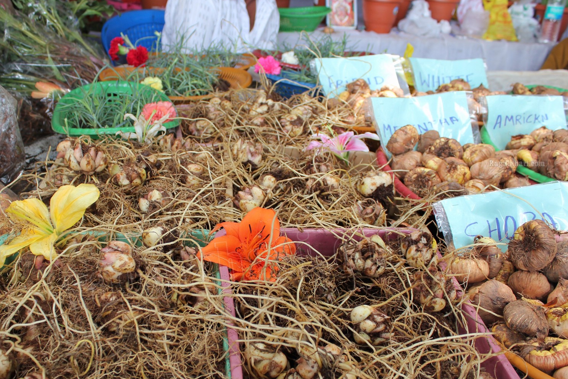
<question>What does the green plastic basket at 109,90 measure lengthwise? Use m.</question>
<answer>I make the green plastic basket at 109,90 about 0.227 m.</answer>
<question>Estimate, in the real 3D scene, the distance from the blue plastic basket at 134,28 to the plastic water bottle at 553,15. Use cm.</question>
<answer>approx 157.1 cm</answer>
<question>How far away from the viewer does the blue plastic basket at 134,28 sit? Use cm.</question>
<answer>Roughly 166.9 cm.</answer>
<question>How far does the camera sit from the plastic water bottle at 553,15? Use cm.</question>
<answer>Around 194.1 cm.</answer>
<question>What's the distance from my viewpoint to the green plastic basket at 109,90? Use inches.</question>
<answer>It's roughly 40.1 in from the lens.</answer>
